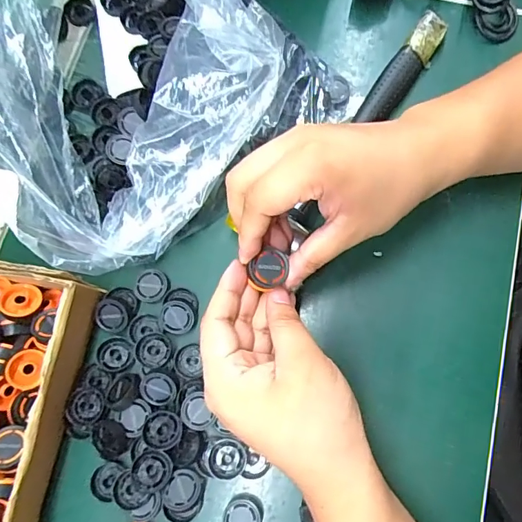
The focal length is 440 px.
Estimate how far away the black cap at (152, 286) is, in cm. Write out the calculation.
Edges: (135, 286), (170, 286)
Physical size ≈ 2.6 cm
Apparent size = 170 - 135 = 35 px
Distance from the camera = focal length × physical size / apparent size = 440 × 2.6 / 35 = 32.7 cm
